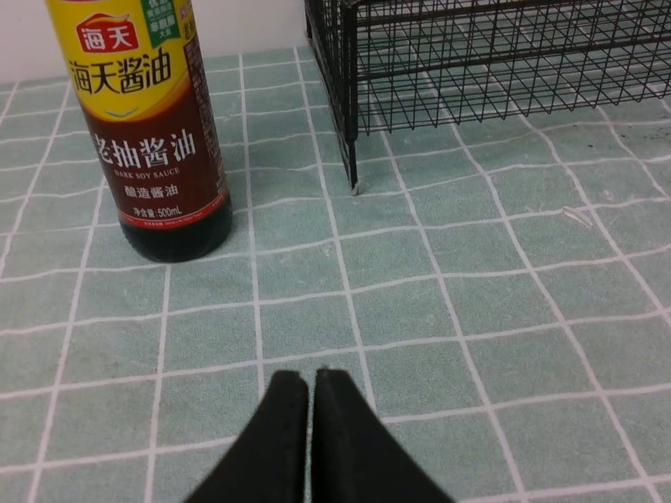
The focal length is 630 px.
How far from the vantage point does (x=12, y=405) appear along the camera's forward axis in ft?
0.877

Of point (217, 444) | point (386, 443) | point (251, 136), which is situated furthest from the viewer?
point (251, 136)

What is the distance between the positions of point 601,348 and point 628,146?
0.173m

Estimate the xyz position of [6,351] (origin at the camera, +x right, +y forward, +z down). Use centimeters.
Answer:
(-15.5, 29.1, 4.7)

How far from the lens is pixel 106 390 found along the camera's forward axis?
0.893 ft

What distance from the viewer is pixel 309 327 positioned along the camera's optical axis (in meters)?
0.296

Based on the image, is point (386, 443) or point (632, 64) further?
point (632, 64)

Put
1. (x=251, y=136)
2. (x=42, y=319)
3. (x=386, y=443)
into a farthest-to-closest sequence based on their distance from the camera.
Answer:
(x=251, y=136)
(x=42, y=319)
(x=386, y=443)

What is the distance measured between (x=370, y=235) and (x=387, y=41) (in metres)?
0.248

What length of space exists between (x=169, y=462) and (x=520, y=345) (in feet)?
0.515

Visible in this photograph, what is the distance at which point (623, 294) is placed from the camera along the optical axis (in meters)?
0.305

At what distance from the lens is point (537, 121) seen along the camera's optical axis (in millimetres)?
429

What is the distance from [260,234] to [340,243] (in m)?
0.046

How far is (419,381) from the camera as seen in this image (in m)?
0.270

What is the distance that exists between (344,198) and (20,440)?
211 mm

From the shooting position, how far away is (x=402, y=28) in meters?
0.554

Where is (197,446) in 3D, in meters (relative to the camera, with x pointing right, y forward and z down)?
(-0.055, 0.250, 0.078)

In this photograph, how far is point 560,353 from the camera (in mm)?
279

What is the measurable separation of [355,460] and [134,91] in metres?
0.215

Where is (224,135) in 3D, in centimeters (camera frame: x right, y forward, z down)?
(-7.7, 43.6, -8.1)

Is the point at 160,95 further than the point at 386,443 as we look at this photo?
Yes

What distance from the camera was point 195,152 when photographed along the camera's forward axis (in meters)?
0.292

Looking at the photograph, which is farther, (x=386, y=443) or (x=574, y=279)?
(x=574, y=279)
